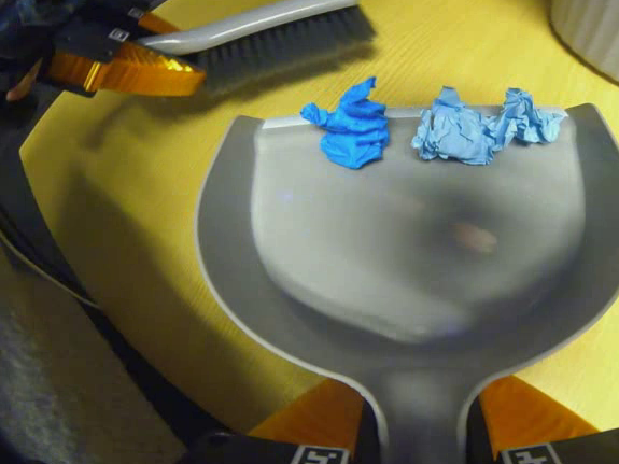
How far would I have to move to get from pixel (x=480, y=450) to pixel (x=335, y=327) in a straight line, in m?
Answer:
0.096 m
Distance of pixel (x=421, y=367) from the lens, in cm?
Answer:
12.4 cm
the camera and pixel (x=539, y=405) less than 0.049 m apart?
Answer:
nope
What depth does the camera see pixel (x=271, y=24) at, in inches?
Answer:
7.8 in
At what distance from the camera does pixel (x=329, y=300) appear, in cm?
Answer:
16.7 cm
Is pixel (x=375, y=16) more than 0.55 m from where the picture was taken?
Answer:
nope
